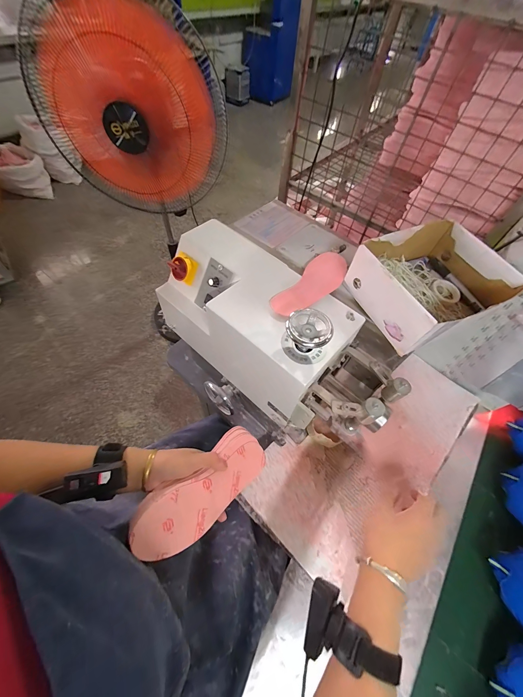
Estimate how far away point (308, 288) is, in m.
0.483
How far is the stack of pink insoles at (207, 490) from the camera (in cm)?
41.5
